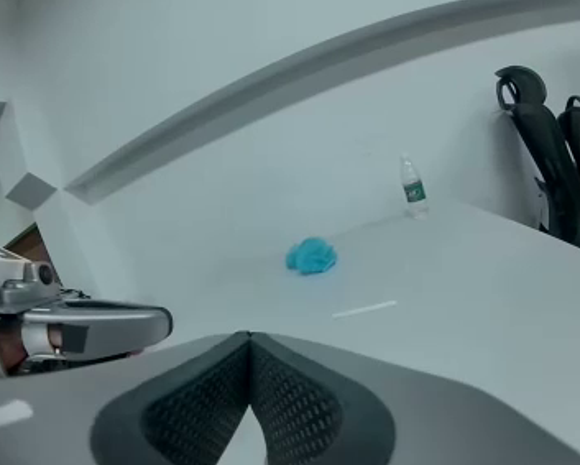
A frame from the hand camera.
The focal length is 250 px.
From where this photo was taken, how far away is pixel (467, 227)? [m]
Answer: 0.630
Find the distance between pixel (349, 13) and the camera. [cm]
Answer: 77.6
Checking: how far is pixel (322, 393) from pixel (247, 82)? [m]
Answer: 1.126
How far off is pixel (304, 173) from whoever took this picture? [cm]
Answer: 109.4
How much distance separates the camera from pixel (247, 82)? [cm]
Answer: 94.3
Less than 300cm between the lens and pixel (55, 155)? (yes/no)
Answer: yes
